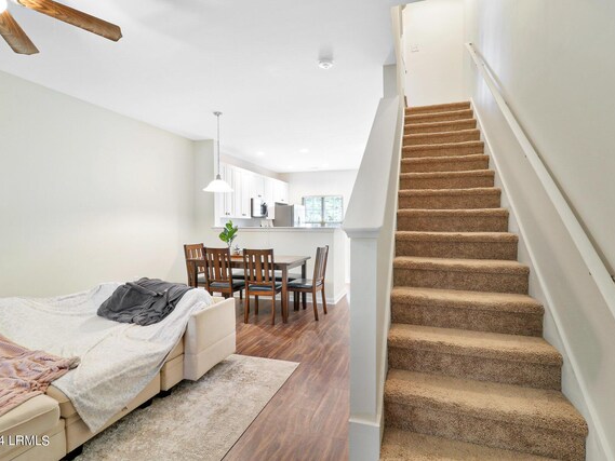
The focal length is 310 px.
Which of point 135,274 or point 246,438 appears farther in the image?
point 135,274

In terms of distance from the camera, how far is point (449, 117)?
12.0 ft

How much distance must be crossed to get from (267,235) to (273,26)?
3455mm

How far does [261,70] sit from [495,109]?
86.1 inches

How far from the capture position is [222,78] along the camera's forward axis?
3.25 m

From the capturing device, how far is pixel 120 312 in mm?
2660

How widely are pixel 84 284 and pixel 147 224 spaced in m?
1.22

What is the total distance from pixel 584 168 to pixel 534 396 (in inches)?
40.2

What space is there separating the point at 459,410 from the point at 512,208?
1445 millimetres

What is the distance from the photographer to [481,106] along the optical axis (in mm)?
3153

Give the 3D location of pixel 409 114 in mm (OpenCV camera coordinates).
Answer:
(1308, -1485, 3973)

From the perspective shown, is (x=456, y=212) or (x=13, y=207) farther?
(x=13, y=207)

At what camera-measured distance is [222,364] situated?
2.79 m

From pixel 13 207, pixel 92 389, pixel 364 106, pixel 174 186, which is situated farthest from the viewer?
pixel 174 186

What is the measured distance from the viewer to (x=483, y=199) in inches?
95.3

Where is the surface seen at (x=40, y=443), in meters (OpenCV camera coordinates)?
(-1.27, 1.02, 1.50)

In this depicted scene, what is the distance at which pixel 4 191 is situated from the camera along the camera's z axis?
3030mm

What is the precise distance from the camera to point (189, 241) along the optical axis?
5.63m

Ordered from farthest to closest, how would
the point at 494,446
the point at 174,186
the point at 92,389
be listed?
the point at 174,186 > the point at 92,389 > the point at 494,446

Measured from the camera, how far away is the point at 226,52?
2761mm

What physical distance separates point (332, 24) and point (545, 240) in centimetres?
209

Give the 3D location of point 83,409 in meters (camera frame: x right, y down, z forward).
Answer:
(-1.20, 0.96, 1.68)

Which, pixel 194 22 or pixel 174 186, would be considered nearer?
pixel 194 22
